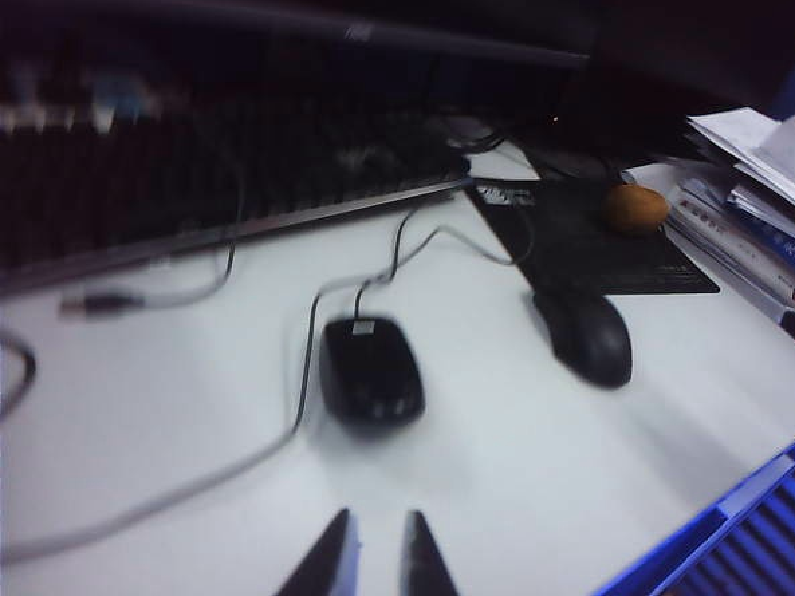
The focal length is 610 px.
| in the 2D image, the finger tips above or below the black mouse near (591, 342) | Below. |
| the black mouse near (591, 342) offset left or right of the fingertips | 123mm to the right. |
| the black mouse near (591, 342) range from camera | 471mm. |
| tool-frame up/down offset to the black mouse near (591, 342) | 194mm down. |
